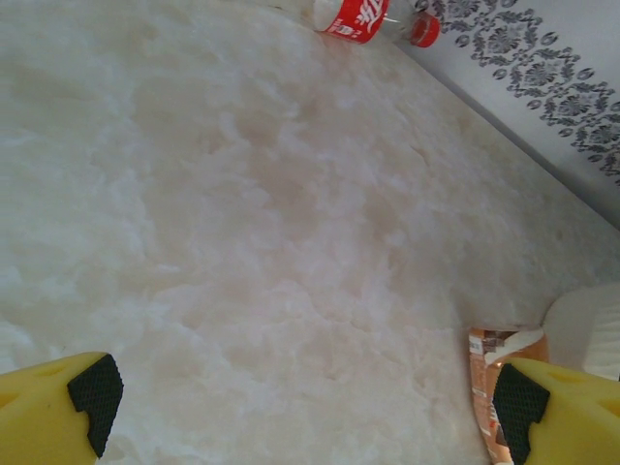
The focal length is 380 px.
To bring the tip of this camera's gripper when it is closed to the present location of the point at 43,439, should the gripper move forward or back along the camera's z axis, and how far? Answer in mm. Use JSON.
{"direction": "back", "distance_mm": 26}

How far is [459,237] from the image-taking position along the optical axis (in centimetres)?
38.5

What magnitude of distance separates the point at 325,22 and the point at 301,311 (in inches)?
10.27

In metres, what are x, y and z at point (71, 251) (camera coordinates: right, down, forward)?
(-0.139, 0.009, 0.226)

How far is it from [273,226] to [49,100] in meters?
0.17

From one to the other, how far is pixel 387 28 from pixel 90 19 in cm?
29.3

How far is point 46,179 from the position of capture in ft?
0.76

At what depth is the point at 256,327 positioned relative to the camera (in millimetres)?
265

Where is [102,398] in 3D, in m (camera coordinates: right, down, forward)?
(-0.046, 0.037, 0.087)

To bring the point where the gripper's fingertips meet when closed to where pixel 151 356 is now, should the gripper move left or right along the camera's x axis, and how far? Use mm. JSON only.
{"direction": "left", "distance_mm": 93}

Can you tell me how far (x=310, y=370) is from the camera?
27.5cm

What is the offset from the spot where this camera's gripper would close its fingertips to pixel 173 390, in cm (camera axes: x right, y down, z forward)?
(-8.0, 6.0, 13.7)

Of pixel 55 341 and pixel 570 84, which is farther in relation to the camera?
pixel 570 84

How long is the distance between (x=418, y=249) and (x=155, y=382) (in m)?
0.24

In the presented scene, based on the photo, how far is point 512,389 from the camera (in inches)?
3.45

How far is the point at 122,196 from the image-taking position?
0.25m

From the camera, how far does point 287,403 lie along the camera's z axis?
26.0cm

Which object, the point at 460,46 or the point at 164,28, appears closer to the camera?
the point at 164,28

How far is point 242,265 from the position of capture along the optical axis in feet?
0.90

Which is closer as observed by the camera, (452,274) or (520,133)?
(452,274)

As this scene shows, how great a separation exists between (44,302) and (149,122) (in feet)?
0.45

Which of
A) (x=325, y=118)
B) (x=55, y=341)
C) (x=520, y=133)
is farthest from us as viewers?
(x=520, y=133)

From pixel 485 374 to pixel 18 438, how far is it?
32.4 centimetres

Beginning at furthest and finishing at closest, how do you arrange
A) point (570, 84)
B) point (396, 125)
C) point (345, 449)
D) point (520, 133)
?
point (520, 133) → point (570, 84) → point (396, 125) → point (345, 449)

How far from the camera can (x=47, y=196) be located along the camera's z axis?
228 millimetres

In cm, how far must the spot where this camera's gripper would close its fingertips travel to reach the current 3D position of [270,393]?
18.1

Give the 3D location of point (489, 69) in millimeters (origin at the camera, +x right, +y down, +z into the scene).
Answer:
(210, -188, 427)
